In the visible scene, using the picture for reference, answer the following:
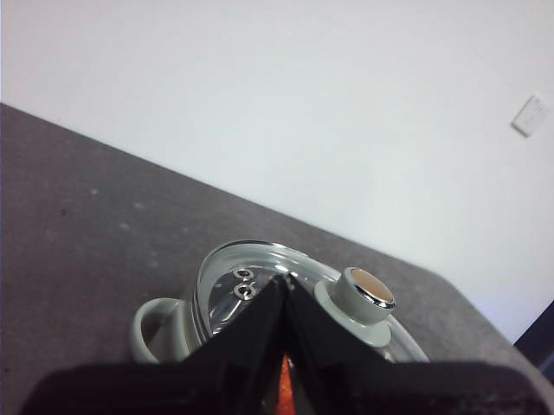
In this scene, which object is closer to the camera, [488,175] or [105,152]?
[105,152]

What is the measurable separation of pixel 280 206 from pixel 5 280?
0.618 meters

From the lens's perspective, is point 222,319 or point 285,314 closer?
point 285,314

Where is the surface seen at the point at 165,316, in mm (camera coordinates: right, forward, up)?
(-85, 283, -78)

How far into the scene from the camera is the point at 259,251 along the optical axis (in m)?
0.383

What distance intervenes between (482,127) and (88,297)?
93.0cm

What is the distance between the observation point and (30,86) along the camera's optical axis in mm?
668

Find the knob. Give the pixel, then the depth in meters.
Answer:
(363, 293), 0.288 meters

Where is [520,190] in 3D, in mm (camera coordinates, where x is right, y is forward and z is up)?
(666, 1111, 49)

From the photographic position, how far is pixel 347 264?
0.885m

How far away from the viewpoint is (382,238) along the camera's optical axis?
106.9cm

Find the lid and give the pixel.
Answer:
(260,280)

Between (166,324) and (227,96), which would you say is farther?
(227,96)

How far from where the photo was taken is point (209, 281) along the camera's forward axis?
0.305 metres

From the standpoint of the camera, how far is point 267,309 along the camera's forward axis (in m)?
0.102

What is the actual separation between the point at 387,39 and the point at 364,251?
51.3 cm

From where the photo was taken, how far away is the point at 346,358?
3.12 inches

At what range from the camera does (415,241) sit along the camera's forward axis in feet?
3.642

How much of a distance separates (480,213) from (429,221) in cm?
16.2
